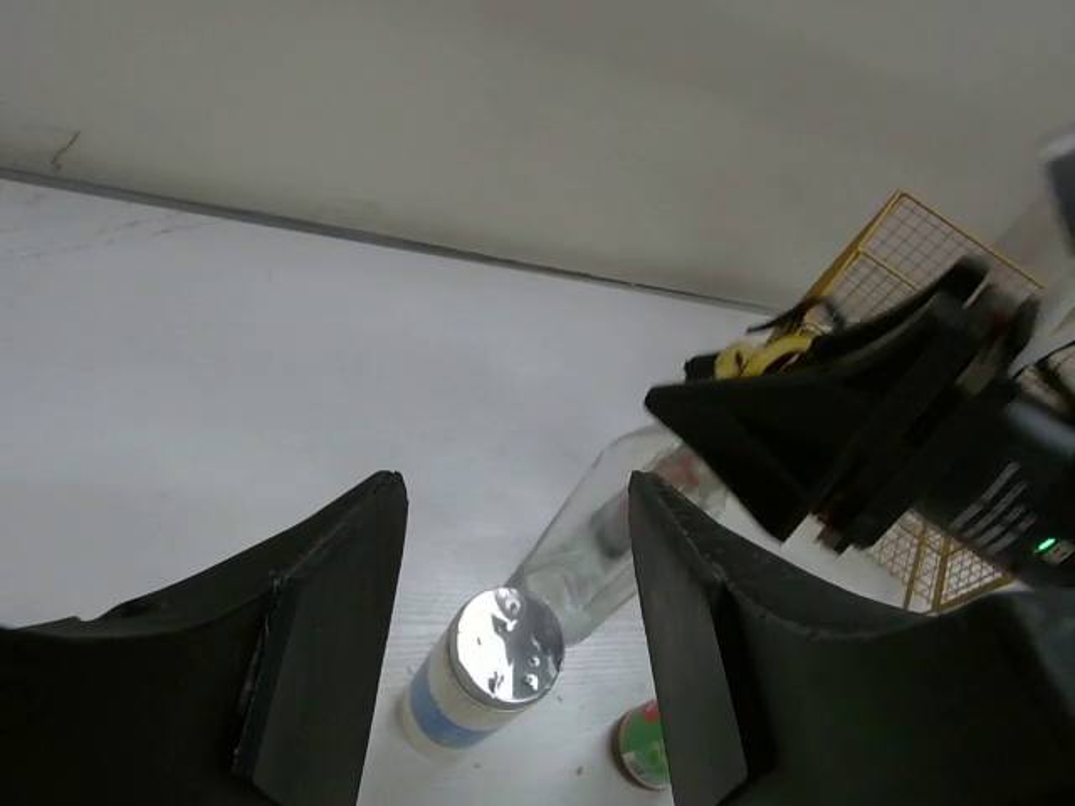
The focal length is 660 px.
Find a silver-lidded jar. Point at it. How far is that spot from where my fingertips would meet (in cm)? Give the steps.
Where the fingertips would meet: pixel (516, 484), depth ≈ 14.9 cm
Silver-lidded jar: pixel (494, 662), depth ≈ 30.6 cm
Forward = object depth − fingertip depth = 30.6 − 14.9 = 15.7 cm
Right of the fingertips ≈ -1.6 cm
Down from the fingertips ≈ 10.1 cm
Distance = √(forward² + right² + down²) = √(15.7² + (-1.6)² + 10.1²) = 18.7 cm
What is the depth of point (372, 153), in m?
0.612
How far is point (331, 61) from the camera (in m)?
0.541
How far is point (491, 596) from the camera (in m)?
0.321
